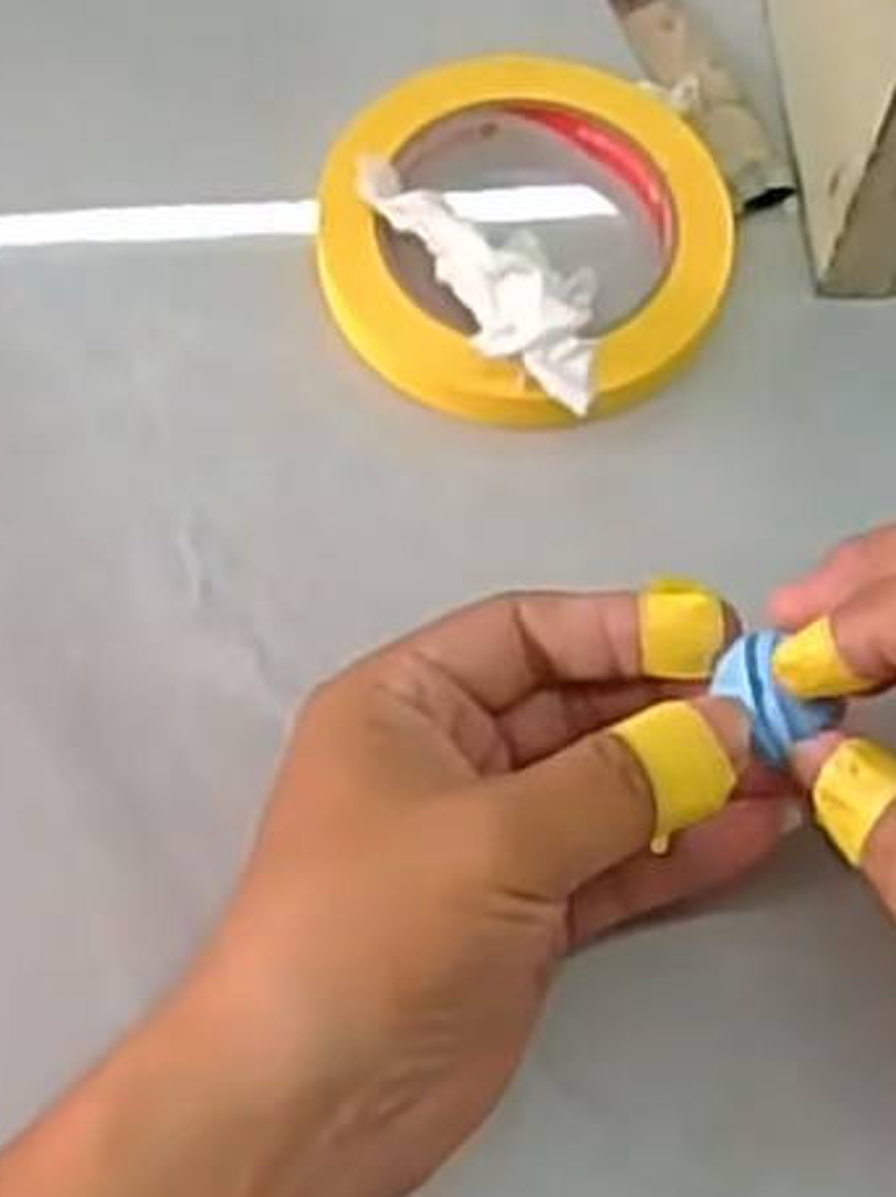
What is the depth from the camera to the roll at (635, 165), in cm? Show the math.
Opposite edges: (314, 241), (738, 241)
Real span across the line of sight ≈ 11.4 cm
Apparent span = 738 − 314 = 424 px
Focal length ≈ 1900 px
Distance = focal length × real span / apparent span = 1900 × 11.4 / 424 = 51.1 cm
